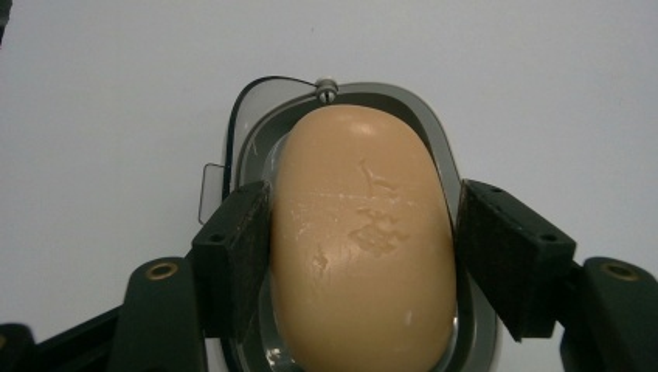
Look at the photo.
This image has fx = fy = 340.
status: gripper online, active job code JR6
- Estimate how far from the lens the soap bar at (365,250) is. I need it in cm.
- roughly 7.8cm
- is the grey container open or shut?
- it's open
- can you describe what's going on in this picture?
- two dark gripper jaws are on either side of a smooth, peach-coloured oval bar that looks like soap. it's sitting in a grey rounded container with a wire or clear loop at its edge. the surface underneath is plain and pale.
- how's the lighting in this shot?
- a bit dim, with a few shiny highlights
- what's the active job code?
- the active job code is JR6.
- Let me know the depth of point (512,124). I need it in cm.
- roughly 20.6cm
